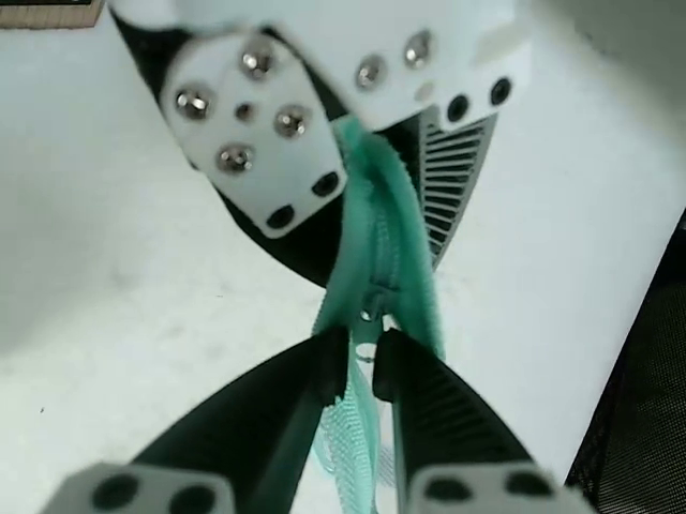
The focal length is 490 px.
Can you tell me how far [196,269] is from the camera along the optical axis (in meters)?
0.256

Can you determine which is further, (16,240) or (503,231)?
(503,231)

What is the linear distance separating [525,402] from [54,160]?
388mm

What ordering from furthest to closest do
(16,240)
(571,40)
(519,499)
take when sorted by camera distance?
(571,40) > (16,240) > (519,499)

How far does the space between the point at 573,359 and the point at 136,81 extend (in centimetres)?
40.1

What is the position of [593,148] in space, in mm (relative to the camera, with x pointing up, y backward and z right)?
(74, -356, 187)

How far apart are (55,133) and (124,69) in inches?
1.61

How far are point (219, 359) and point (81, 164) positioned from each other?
0.416 feet

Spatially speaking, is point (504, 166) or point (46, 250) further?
point (504, 166)

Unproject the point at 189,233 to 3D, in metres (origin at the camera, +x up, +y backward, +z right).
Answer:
(0.008, -0.249, -0.075)

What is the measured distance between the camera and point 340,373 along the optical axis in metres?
0.129

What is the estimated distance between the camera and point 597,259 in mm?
398

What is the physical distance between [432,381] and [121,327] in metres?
0.190

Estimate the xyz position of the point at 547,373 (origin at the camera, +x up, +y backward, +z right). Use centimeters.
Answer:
(-10.6, -41.7, 17.9)

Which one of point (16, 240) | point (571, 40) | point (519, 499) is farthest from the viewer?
point (571, 40)

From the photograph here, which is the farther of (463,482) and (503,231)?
(503,231)

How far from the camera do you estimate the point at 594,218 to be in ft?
1.250

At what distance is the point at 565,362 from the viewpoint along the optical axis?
424 millimetres

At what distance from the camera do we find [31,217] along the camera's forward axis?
0.216 m

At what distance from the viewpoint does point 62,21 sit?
7.81 inches

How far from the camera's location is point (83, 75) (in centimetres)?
20.8

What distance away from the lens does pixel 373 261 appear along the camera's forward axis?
140 millimetres

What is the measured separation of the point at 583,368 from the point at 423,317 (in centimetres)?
36.9
